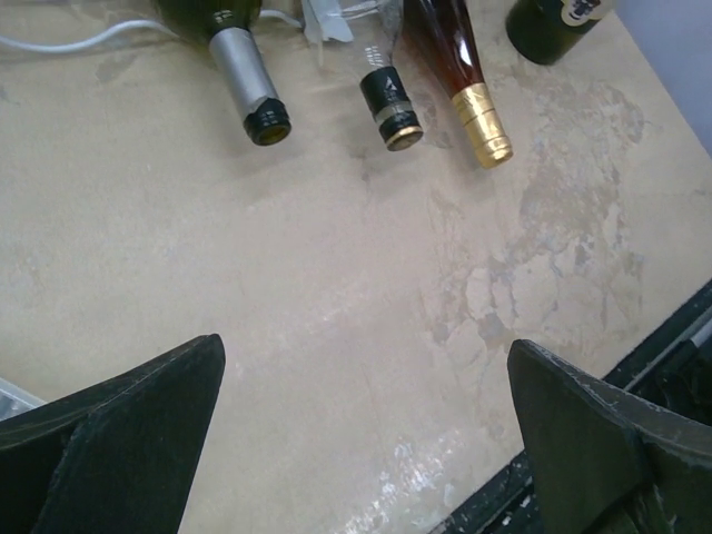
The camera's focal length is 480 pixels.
Straight-line range from the fingertips to the black cap located at (x=266, y=122): 19.5 cm.
From the fingertips, the nearer of the dark bottle located at (x=547, y=22) and the wine bottle located at (x=381, y=89) is the wine bottle.
